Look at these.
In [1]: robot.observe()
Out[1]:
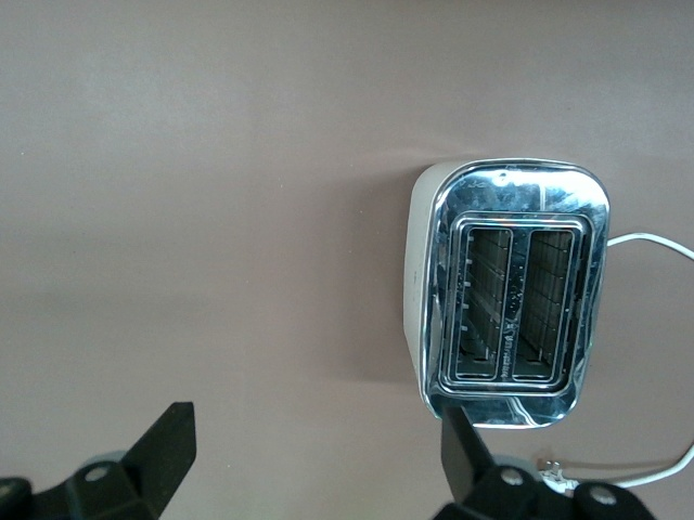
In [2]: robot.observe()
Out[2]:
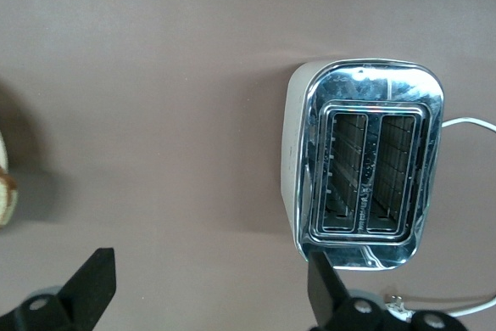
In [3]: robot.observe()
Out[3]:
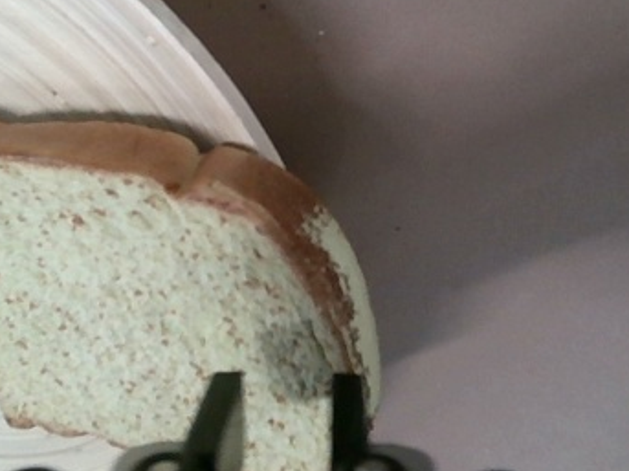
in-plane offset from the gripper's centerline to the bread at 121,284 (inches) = 1.7 left and 1.0 up
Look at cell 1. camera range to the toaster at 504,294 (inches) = 14.4
